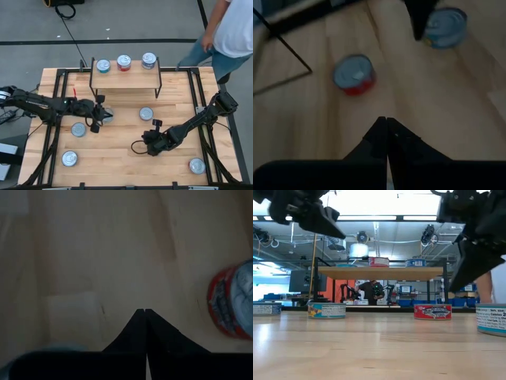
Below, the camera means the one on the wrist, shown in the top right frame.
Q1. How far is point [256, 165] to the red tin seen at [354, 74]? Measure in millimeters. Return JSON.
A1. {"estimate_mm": 263}

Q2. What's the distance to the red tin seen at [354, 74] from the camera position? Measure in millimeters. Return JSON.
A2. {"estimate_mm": 335}

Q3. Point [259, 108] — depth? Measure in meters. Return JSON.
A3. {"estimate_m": 0.413}

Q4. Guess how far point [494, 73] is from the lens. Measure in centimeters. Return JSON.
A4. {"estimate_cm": 28.8}

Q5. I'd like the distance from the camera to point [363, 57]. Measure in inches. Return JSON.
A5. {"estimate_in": 13.8}

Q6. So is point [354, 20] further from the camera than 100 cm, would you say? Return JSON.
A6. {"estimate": false}

